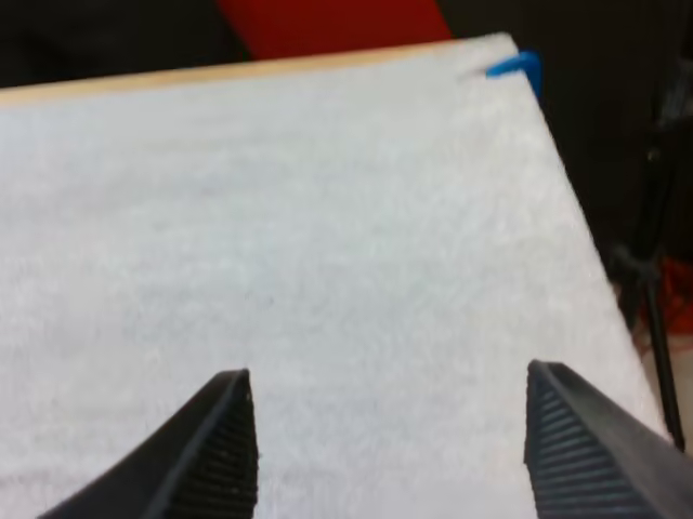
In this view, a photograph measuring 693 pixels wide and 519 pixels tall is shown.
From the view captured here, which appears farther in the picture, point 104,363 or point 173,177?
point 173,177

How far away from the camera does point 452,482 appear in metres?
0.352

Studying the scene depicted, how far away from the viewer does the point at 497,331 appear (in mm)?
425

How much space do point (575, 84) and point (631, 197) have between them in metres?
0.295

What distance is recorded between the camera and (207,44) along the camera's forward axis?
0.912 m

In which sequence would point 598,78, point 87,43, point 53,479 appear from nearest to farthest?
point 53,479, point 87,43, point 598,78

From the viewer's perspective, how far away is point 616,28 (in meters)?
1.022

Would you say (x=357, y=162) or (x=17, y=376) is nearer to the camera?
(x=17, y=376)

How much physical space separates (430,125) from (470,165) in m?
0.072

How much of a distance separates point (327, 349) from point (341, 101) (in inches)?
12.42

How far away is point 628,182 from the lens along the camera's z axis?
123.8 centimetres

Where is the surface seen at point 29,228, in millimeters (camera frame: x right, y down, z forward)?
(-266, -34, 545)

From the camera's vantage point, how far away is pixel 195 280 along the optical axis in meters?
0.484

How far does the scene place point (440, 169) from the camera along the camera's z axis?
0.558 m

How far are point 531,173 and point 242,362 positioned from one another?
0.930ft

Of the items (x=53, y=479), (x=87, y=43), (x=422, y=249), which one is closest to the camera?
(x=53, y=479)

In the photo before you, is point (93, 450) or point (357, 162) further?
point (357, 162)

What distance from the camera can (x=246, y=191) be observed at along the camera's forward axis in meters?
0.558

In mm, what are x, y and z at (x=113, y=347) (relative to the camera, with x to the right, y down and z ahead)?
(-161, 52, 442)

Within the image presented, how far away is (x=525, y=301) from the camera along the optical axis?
44.1 centimetres

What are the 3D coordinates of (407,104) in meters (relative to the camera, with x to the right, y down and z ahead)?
(0.052, -0.160, 0.639)

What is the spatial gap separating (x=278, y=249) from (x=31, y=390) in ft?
0.627

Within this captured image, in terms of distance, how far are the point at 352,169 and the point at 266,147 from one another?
8.9 cm
